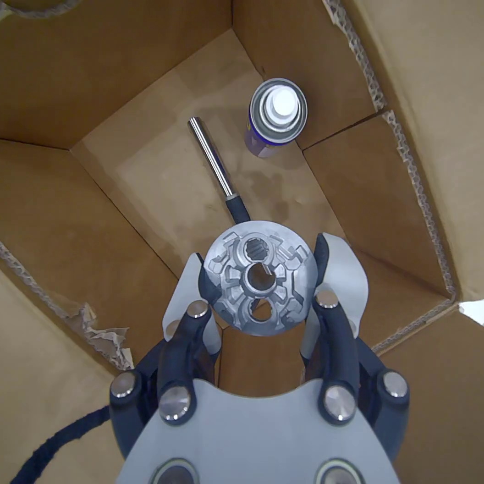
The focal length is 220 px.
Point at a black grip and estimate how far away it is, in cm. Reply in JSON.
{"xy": [238, 210], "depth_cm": 25.6}
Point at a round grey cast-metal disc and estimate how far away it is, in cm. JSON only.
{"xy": [239, 300], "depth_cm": 11.1}
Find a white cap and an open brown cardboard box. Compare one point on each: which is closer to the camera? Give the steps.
White cap: pixel (277, 112), depth ≈ 14.8 cm
Open brown cardboard box: pixel (395, 137), depth ≈ 11.6 cm
Comparison: 11.6 < 14.8
Closer to the camera: open brown cardboard box
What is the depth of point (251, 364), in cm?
23.1
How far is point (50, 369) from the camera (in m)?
0.124
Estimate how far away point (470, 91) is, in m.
0.096
